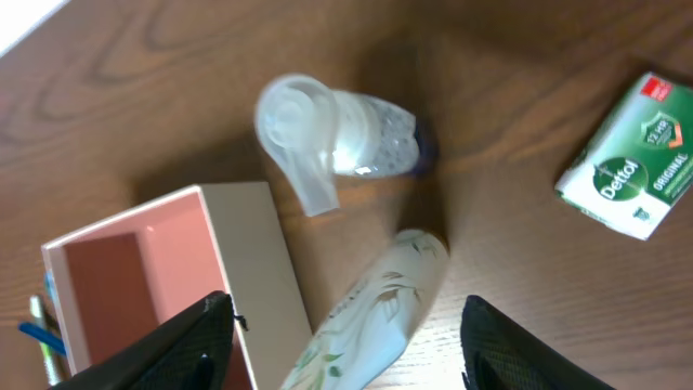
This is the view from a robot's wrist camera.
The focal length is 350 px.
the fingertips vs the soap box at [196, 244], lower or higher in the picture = Lower
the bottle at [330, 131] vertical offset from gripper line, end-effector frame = Up by 4 centimetres
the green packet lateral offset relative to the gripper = Right by 17 centimetres
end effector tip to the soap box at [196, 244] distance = 31 centimetres
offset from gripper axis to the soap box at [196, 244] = Left by 15 centimetres, down by 13 centimetres
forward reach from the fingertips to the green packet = 12 centimetres
